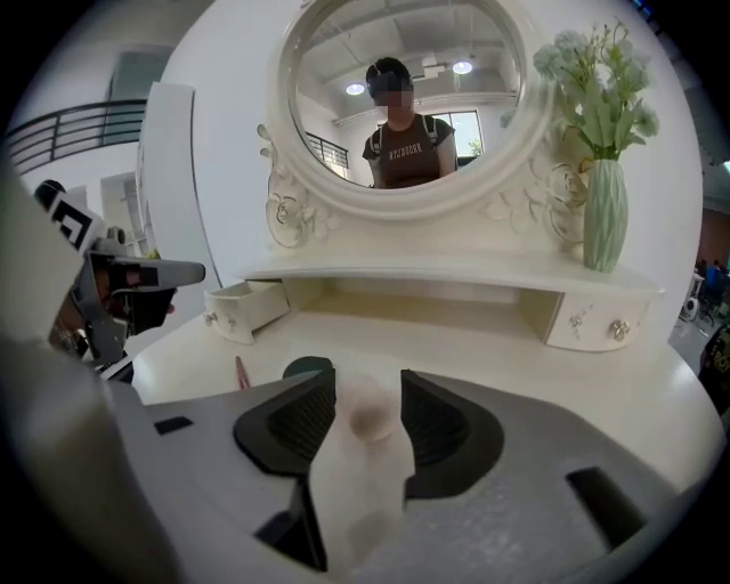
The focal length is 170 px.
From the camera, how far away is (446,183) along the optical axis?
0.207 meters

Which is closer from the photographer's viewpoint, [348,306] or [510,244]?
[510,244]

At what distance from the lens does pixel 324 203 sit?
1.001ft

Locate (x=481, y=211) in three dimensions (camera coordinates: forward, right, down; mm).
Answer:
(208, 165, -107)

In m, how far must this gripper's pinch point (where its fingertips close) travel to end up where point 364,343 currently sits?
0.106

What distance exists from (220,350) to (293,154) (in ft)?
1.209

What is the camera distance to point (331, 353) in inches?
7.84

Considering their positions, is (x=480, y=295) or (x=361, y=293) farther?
(x=361, y=293)

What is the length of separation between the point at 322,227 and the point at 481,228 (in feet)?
0.925

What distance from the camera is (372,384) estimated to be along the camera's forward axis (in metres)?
0.151

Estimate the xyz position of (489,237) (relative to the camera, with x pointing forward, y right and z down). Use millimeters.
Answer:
(218, 183, -72)

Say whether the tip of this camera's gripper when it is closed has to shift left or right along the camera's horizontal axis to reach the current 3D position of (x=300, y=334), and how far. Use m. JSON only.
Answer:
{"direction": "left", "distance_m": 0.091}

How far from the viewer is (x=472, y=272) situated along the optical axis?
0.151 m

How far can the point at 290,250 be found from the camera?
0.377 m

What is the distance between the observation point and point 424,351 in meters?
0.184

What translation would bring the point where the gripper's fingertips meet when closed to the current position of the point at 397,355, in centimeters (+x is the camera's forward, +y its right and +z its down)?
(7.9, 4.2, 2.6)

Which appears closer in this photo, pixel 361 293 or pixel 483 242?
pixel 483 242

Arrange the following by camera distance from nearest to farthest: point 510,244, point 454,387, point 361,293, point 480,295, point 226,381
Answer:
1. point 454,387
2. point 226,381
3. point 510,244
4. point 480,295
5. point 361,293

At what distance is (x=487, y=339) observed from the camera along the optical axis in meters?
0.182

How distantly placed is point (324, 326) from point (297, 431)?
0.195 meters

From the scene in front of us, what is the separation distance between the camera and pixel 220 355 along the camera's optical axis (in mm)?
201

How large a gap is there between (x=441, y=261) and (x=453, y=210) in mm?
93

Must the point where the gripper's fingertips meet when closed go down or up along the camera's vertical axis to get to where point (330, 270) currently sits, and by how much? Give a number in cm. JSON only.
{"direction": "up", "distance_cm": 7.3}

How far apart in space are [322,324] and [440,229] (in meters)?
0.234

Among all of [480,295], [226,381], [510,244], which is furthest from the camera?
[480,295]

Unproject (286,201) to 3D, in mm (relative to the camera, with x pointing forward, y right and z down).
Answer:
(318, -166, -177)

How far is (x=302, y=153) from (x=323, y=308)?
0.978ft
